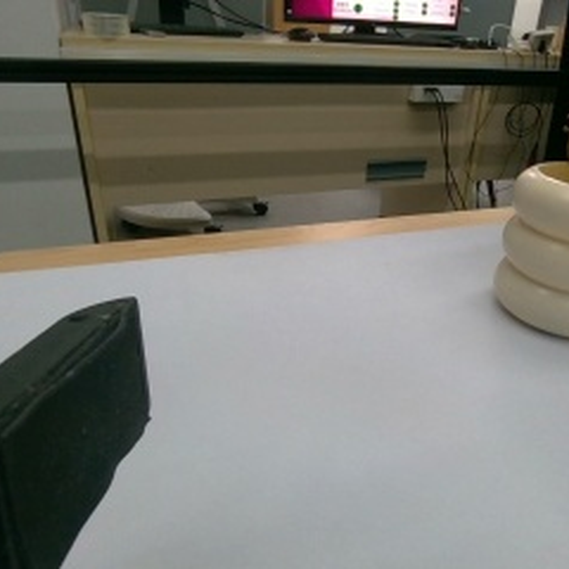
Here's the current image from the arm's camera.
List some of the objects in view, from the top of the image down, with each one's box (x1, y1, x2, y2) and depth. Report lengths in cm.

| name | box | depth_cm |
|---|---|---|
| black keyboard | [130, 24, 244, 38] | 140.0 |
| black keyboard | [318, 33, 455, 47] | 163.4 |
| white office chair | [116, 199, 268, 232] | 191.0 |

